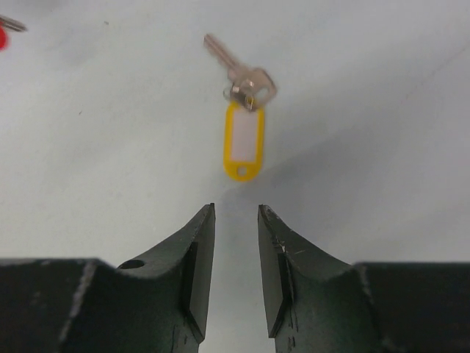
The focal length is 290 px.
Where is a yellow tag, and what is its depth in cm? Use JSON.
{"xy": [244, 124], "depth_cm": 17.1}
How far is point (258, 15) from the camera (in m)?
0.171
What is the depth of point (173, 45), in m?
0.172
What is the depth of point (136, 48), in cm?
17.3
